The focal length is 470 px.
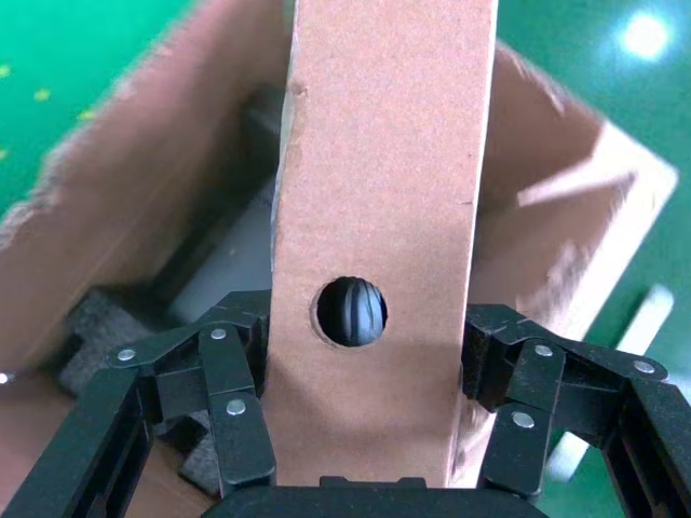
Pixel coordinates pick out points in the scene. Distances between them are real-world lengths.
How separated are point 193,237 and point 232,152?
0.340 ft

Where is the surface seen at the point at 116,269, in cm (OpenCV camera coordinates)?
(-20.7, 0.9, 41.4)

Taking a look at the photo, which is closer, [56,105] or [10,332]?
[10,332]

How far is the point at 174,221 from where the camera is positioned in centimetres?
46.2

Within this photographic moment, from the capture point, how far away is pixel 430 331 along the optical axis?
12.1cm

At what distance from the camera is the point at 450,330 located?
121 mm

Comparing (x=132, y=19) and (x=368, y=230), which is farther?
(x=132, y=19)

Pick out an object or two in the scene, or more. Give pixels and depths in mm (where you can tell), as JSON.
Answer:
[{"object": "box", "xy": [379, 161]}, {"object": "carton", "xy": [110, 247], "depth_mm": 384}]

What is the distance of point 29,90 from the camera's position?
46.1cm

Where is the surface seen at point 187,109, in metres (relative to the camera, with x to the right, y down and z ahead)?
(-0.123, -0.116, 0.359)

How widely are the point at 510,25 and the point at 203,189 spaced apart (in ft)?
1.266

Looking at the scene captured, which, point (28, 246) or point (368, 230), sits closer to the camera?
point (368, 230)

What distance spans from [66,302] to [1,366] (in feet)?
0.213

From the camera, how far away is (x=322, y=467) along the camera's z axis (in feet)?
0.401

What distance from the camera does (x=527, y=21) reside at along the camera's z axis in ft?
1.773

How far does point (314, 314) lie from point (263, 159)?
39.7 centimetres

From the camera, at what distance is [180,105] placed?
13.67 inches

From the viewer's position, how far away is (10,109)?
45.8cm
